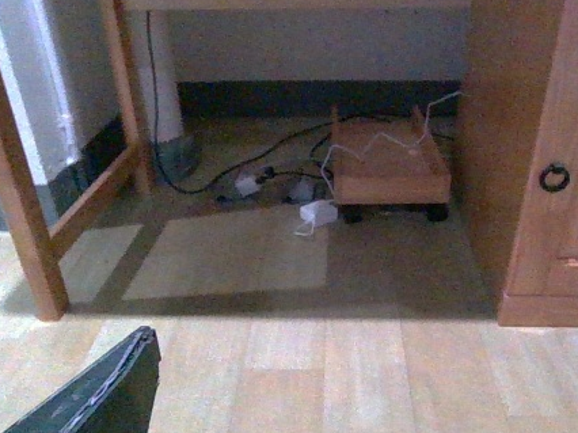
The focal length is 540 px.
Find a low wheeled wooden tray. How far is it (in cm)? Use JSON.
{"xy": [394, 174], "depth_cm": 120.8}
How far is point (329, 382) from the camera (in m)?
0.808
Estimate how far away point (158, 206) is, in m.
1.253
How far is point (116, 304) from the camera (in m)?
0.963
